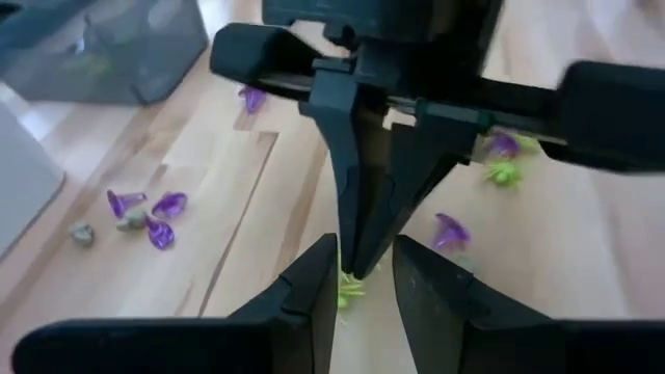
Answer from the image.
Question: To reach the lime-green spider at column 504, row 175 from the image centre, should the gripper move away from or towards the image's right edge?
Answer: towards

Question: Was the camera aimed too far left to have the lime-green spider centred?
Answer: yes

